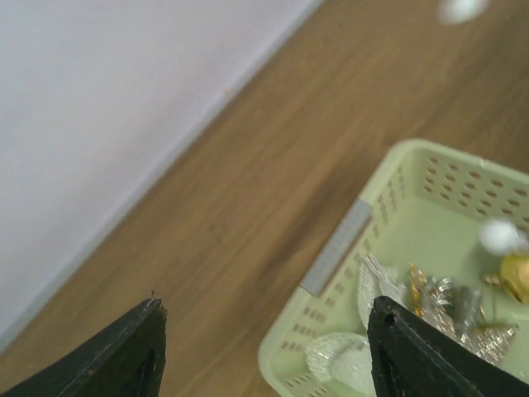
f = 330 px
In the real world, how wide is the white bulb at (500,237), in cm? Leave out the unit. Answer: 2.8
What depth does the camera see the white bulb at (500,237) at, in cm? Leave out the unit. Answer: 25.6
